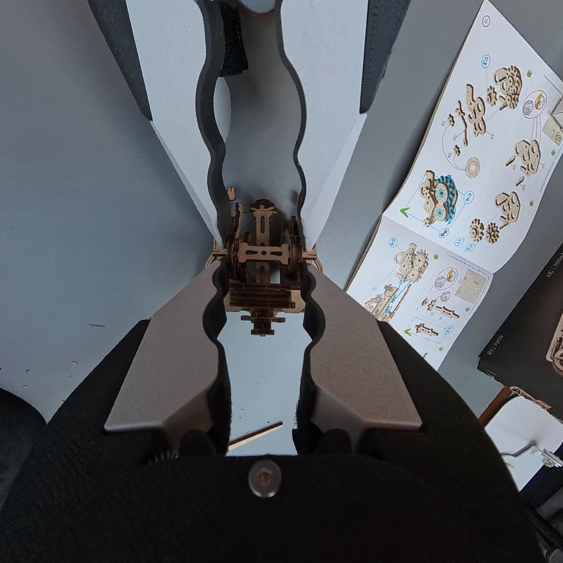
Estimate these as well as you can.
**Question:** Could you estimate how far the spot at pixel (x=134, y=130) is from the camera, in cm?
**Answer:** around 15.5 centimeters

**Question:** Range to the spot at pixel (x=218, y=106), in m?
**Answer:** around 0.133 meters

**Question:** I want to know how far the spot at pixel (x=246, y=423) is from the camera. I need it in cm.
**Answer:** around 23.5 centimeters

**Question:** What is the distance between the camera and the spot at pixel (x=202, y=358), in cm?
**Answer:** around 7.8 centimeters

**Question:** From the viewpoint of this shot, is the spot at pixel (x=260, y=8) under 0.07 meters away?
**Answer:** no

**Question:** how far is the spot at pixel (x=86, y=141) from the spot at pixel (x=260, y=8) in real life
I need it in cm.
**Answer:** around 11.1 centimeters

